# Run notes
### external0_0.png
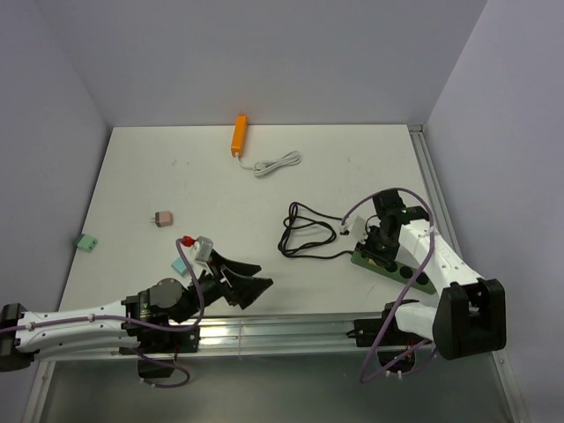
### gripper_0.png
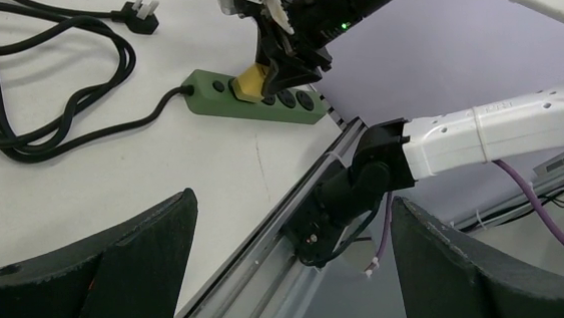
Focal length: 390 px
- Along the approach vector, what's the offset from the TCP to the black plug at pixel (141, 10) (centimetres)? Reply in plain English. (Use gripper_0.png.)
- The black plug at pixel (141, 10) is 33.7 centimetres ahead.
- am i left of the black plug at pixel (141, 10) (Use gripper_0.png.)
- No.
